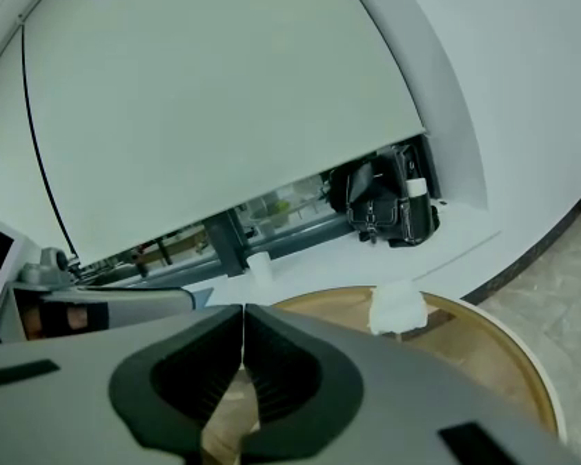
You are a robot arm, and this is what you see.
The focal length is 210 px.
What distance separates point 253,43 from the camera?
Around 54.3 cm
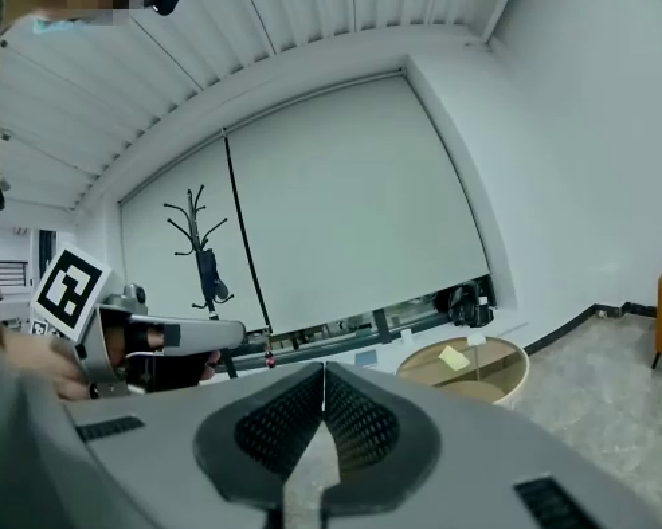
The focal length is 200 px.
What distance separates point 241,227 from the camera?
Around 153.9 cm
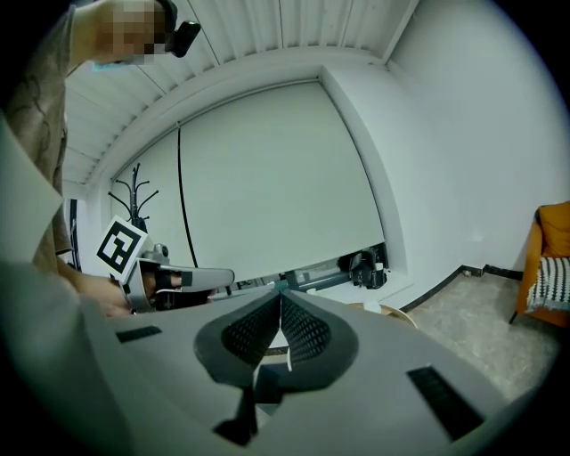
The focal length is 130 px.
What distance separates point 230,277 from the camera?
Around 17.8 cm
